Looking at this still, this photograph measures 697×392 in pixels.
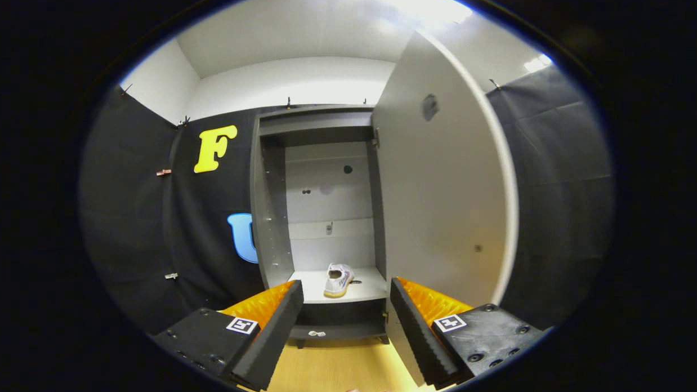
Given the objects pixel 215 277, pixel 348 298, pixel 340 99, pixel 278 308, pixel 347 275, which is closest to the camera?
pixel 278 308

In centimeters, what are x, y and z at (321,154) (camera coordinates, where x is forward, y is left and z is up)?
(76.5, 11.6, 20.3)

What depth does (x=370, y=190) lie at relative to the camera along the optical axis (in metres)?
0.75

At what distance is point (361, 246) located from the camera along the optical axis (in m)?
0.72

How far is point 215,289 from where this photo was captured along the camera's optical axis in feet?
2.26

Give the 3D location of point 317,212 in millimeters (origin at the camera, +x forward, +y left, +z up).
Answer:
(731, 123, -73)

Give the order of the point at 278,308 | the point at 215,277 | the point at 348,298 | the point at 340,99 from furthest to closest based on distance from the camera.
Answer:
the point at 340,99 > the point at 215,277 > the point at 348,298 > the point at 278,308

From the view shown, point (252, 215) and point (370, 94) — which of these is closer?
point (252, 215)

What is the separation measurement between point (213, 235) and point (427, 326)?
3.373 feet

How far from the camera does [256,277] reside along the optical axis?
75.7 cm

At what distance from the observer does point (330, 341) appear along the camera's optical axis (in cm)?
40.9

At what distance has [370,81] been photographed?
1065mm

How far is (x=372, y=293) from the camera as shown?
45.3 cm

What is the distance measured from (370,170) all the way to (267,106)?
788 millimetres

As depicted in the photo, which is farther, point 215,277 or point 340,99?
point 340,99

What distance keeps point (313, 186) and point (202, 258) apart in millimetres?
771

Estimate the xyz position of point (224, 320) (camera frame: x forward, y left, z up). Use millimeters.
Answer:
(58, 66, -75)

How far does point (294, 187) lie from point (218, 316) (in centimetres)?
70.6

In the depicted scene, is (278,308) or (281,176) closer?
(278,308)

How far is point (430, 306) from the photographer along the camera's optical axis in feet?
0.29

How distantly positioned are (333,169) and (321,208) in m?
0.19

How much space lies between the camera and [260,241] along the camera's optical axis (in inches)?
17.56

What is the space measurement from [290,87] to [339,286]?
1296 millimetres
